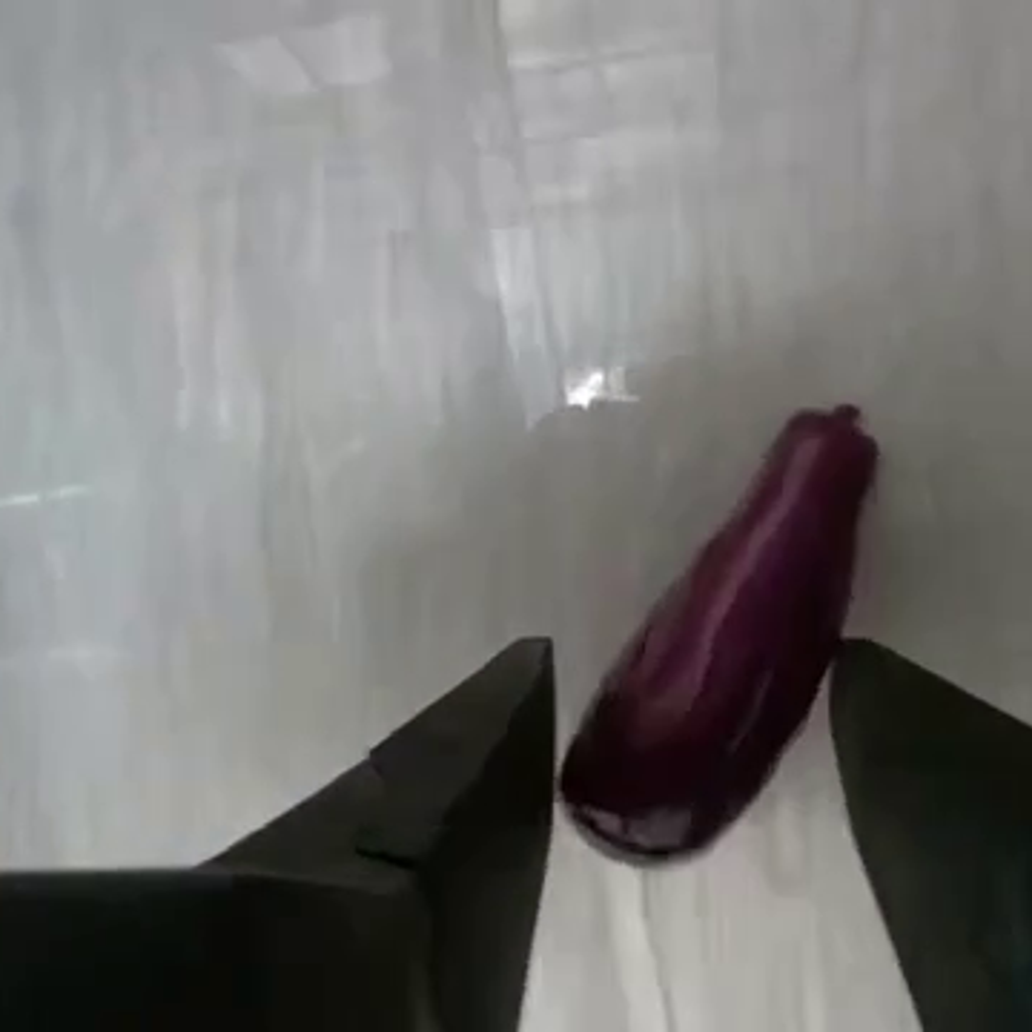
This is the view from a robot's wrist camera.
Lengthwise, the dark purple eggplant at x=729, y=646 comes in at around 5 cm.
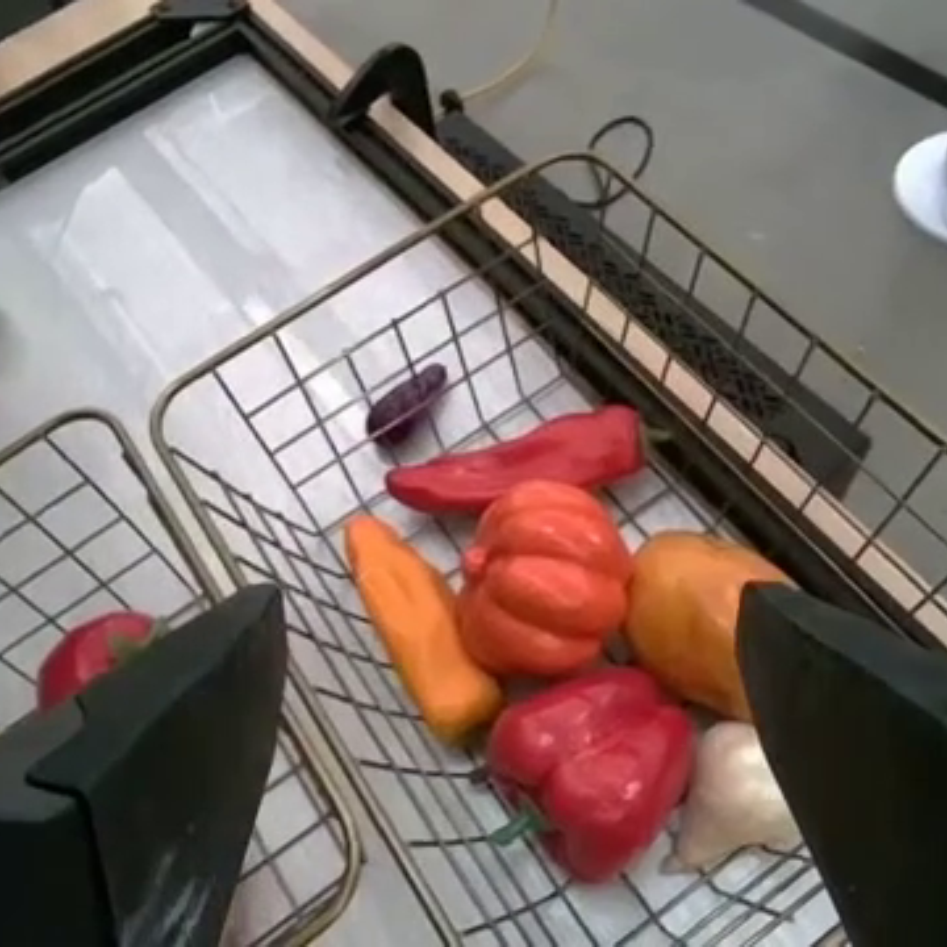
Lengthwise, the carrot at x=422, y=627 comes in at around 11 cm.
